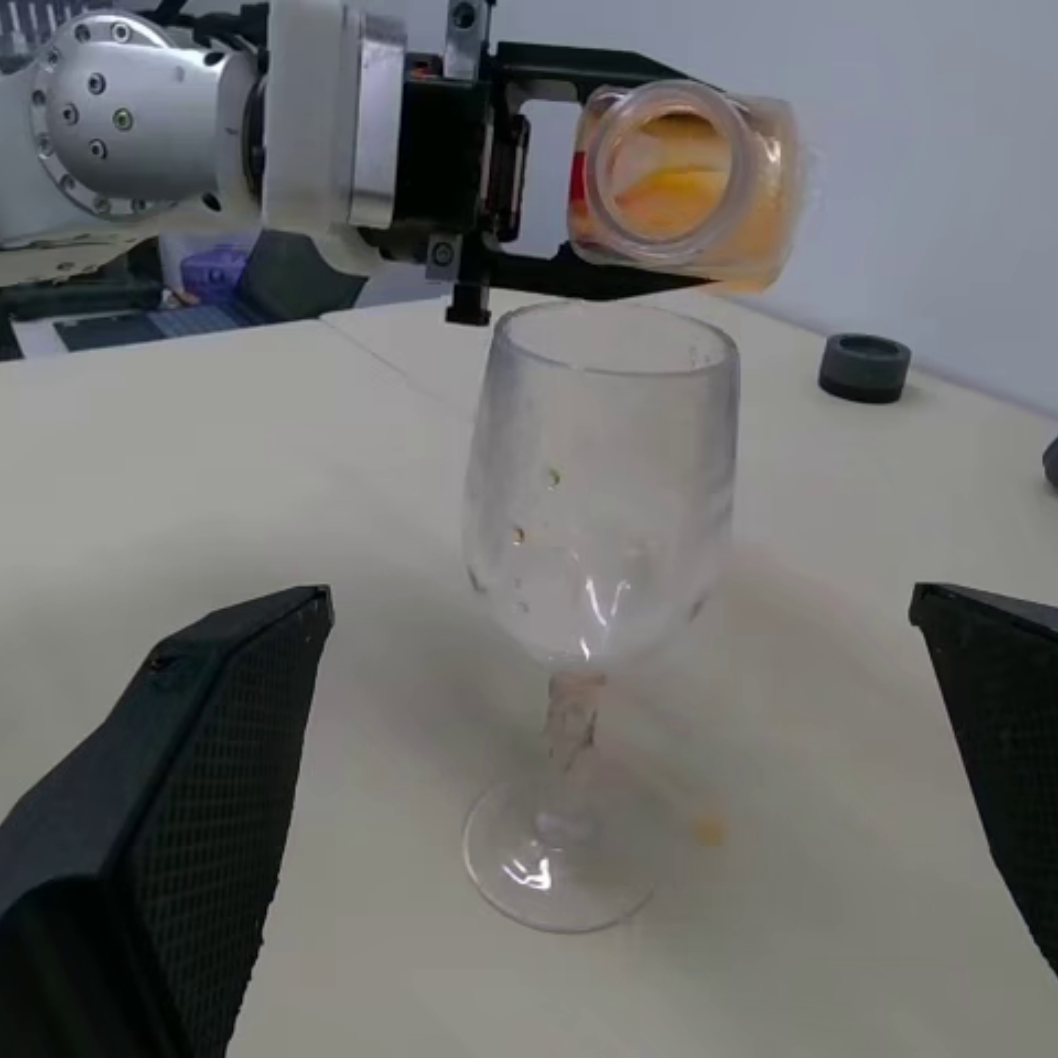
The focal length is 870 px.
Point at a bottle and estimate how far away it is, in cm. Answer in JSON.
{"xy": [686, 175], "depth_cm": 19.9}
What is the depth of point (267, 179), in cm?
22.0
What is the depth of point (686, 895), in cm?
26.7
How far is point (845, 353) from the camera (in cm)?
62.2
